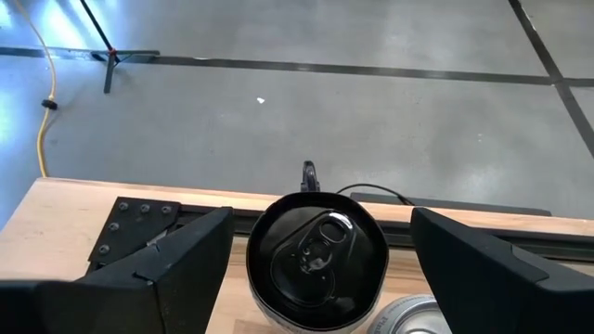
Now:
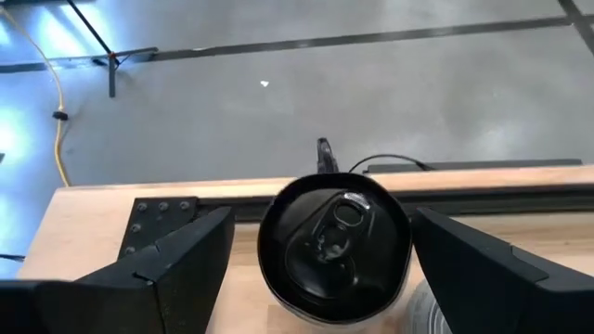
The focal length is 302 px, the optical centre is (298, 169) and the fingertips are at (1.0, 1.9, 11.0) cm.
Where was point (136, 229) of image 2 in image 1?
[114, 228]
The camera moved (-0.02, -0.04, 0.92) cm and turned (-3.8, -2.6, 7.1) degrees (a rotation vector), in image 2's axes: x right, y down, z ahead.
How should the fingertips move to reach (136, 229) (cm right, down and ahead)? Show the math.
Match in image 1: (114, 228)
Lens distortion: small
With the camera's turn undone = (114, 228) rotated by (3.8, 2.6, -7.1) degrees = (142, 227)
Shift in x = 142 - 136 = 6 px, too small to triangulate
Estimated depth ≈ 25.7 cm
Right of the camera = (x - centre x) · depth / focal length = (136 - 298) · 25.7 / 302 = -13.8 cm
Down from the camera = (y - centre y) · depth / focal length = (229 - 169) · 25.7 / 302 = 5.1 cm
Offset = (right, down, depth) - fingertips = (-13.8, 5.1, 25.7) - (1.0, 1.9, 11.0) = (-14.8, 3.2, 14.7) cm
Between the fingers? no
